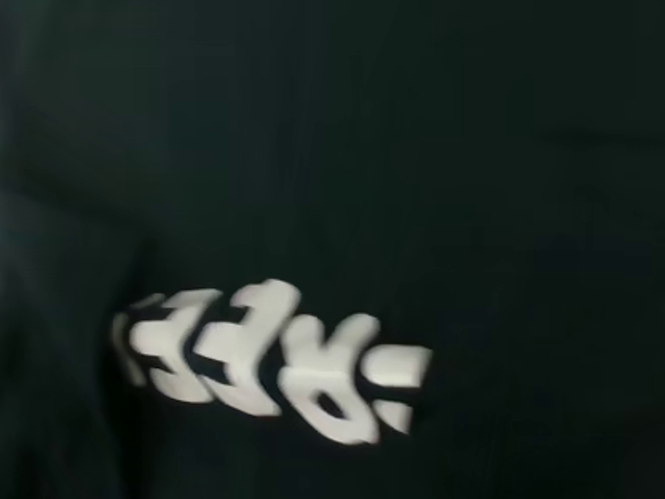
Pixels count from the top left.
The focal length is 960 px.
Distance of the letters @ (308, 365) from the lens? Use millimetres.
296mm
Pixel (303, 364) and the shirt @ (476, 134): distance? Use millimetres.
87mm
How far is the shirt @ (476, 134) from me, looking through this camera? Use millimetres.
277mm
Estimate how far from the lens pixel (303, 364) is. Use millimetres.
298mm
